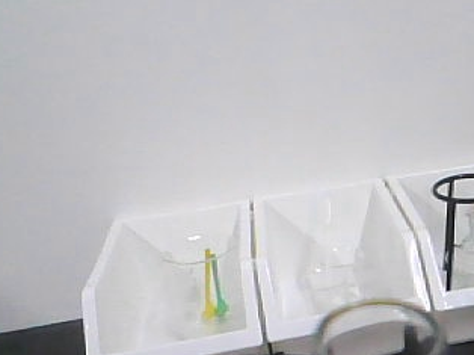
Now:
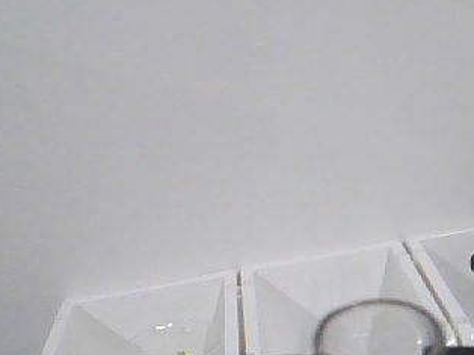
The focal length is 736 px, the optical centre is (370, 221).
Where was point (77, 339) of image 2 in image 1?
[125, 247]
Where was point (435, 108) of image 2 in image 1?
[409, 69]
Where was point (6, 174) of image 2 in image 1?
[72, 117]
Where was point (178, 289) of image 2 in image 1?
[204, 213]
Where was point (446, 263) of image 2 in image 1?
[417, 195]
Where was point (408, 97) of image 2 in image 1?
[387, 60]
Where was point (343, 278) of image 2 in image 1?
[335, 208]
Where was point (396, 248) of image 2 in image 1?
[378, 185]
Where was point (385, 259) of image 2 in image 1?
[369, 193]
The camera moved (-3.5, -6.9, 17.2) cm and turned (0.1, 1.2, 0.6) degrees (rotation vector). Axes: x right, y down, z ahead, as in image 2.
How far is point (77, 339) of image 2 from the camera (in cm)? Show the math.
In image 1: (125, 247)
Lens distortion: small
With the camera's turn undone = (125, 247) rotated by (-0.1, -1.2, -0.6) degrees = (108, 251)
Shift in y = 251 - 339 = -88 px
Pixels from centre = 251 - 221 = 30 px
Depth = (focal length * move down - pixels from centre * move ahead) / shift = (736 * (-6.9) - 30 * 17.2) / (-88) = (-5078.4 - 516) / (-88) = -5594.4 / (-88) = 63.6 cm
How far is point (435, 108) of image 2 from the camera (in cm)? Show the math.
In image 1: (409, 69)
Lens distortion: small
With the camera's turn undone = (409, 69) rotated by (-0.1, -1.2, -0.6) degrees = (392, 70)
Shift in x = 392 - 435 = -43 px
Pixels from centre = 392 - 370 = 22 px
Depth = (focal length * move right - pixels from centre * move ahead) / shift = (736 * (-3.5) - 22 * 17.2) / (-43) = (-2576 - 378.4) / (-43) = -2954.4 / (-43) = 68.7 cm
